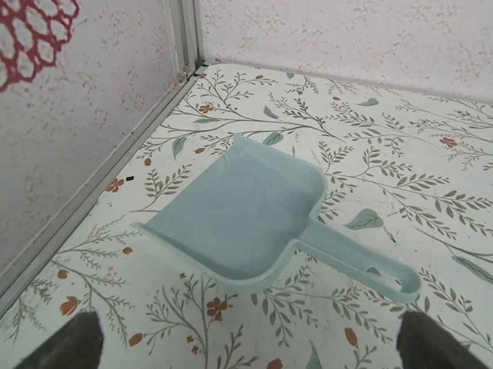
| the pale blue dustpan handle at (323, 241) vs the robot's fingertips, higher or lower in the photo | Higher |
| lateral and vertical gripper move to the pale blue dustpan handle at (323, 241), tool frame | Right: 2in, down: 3in |
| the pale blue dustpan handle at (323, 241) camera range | 10in |
